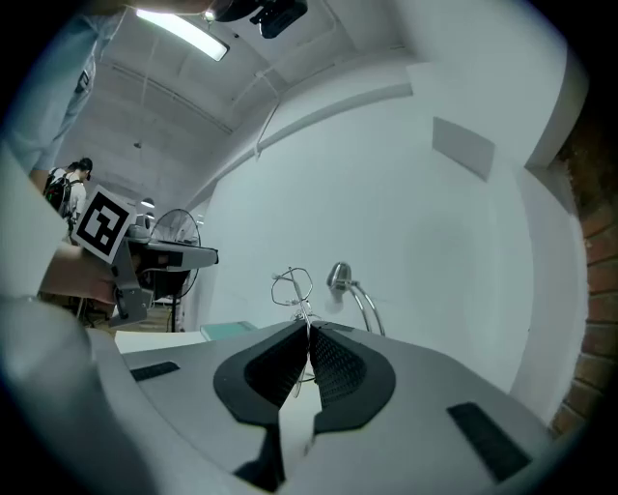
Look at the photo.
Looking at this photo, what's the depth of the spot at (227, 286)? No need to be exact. 91 centimeters
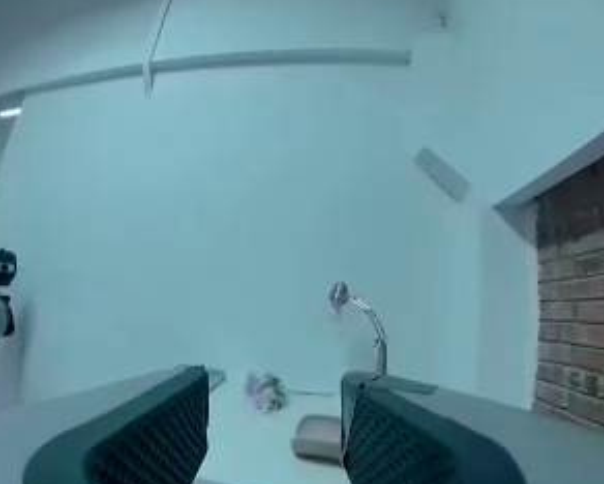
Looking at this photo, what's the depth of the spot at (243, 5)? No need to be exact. 132 centimeters
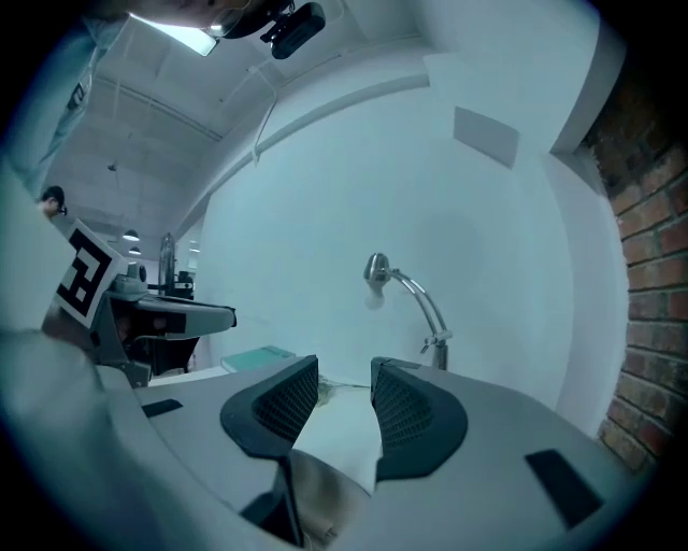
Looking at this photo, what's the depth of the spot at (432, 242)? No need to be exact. 44 centimeters
